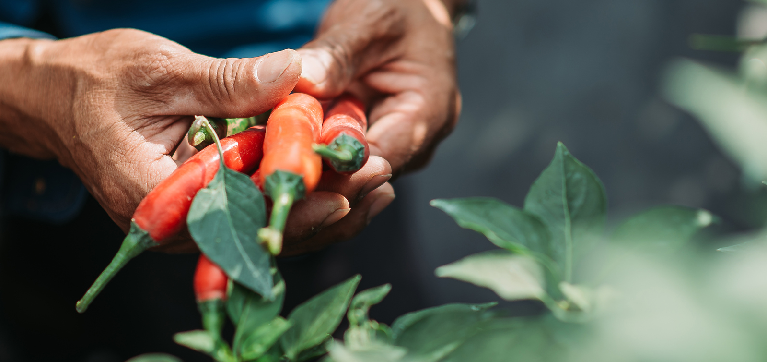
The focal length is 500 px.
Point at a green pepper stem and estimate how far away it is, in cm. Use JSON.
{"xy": [118, 263], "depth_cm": 23.6}
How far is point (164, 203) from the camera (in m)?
0.248
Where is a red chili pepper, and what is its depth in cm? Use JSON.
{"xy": [178, 201], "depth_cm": 25.1}
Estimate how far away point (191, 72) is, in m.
0.330
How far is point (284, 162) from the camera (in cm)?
23.0
